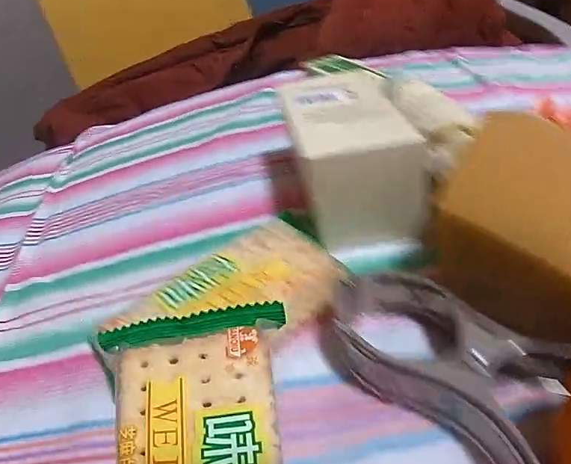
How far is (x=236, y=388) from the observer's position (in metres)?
0.12

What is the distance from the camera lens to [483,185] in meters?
0.15

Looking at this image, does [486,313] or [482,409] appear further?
[486,313]

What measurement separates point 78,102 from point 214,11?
31.4cm

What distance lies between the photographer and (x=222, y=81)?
2.504 feet

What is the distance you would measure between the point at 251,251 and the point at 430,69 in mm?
278

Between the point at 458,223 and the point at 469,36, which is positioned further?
the point at 469,36

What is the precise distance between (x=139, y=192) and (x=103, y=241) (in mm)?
50

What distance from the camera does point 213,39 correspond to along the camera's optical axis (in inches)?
32.42

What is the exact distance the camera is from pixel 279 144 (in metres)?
0.30

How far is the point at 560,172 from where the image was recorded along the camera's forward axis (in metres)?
0.15

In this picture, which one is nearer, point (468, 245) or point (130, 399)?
point (130, 399)

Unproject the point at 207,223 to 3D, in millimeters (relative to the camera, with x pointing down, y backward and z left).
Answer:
(-5, -244, 41)

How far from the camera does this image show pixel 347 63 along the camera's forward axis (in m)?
0.33

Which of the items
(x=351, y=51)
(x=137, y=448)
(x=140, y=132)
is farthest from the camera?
(x=351, y=51)

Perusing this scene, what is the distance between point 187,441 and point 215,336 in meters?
0.03

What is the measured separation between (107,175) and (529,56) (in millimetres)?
401

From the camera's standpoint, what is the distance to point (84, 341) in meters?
0.19

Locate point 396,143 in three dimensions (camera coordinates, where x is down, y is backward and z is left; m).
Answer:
(-0.037, -0.180, -0.045)

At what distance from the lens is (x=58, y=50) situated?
819mm

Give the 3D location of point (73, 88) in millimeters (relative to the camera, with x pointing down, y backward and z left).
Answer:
(-325, -858, 411)

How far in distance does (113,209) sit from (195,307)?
14.2 centimetres

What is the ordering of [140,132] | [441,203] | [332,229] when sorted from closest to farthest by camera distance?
[441,203] → [332,229] → [140,132]
